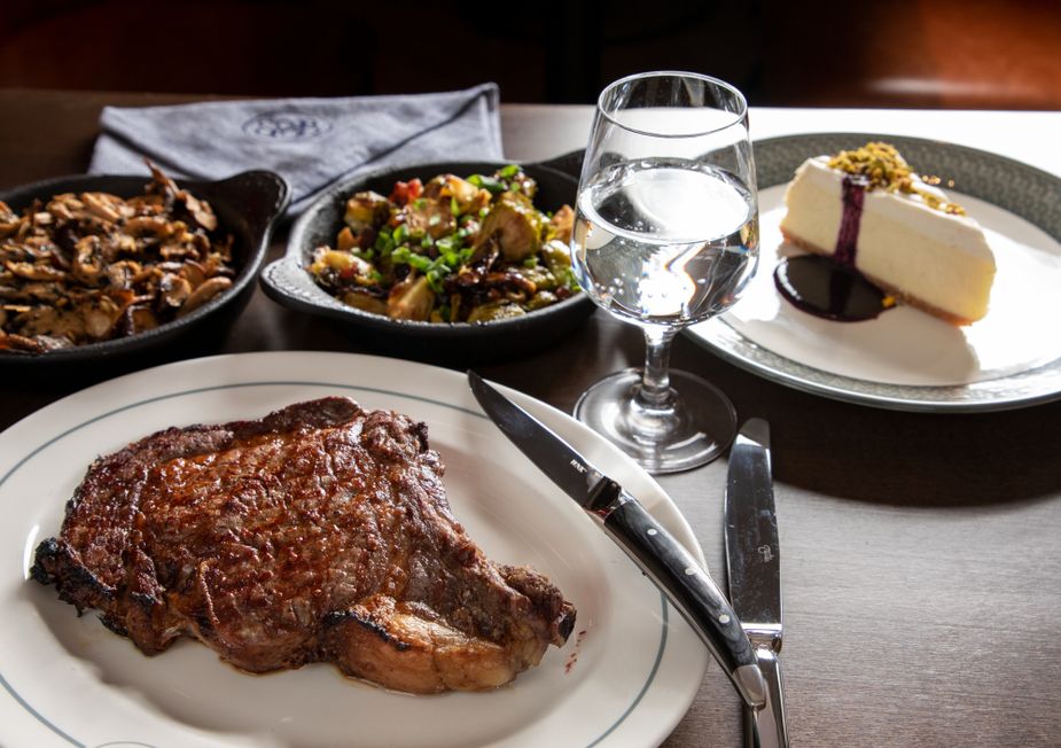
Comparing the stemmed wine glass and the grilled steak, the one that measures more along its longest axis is the grilled steak.
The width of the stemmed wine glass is 8 cm.
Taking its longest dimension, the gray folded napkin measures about 24 cm.
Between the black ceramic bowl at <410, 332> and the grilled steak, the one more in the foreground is the grilled steak.
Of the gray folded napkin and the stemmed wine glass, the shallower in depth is the stemmed wine glass.
